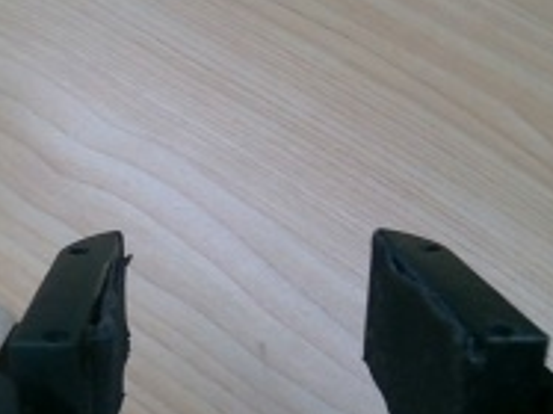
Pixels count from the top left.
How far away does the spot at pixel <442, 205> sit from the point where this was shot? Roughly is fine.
9 inches.

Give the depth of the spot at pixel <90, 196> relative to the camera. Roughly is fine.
9 inches.

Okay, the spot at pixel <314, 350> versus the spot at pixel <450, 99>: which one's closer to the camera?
The spot at pixel <314, 350>.

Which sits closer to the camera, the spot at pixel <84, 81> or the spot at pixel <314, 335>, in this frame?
The spot at pixel <314, 335>.

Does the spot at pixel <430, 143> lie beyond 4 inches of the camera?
Yes.

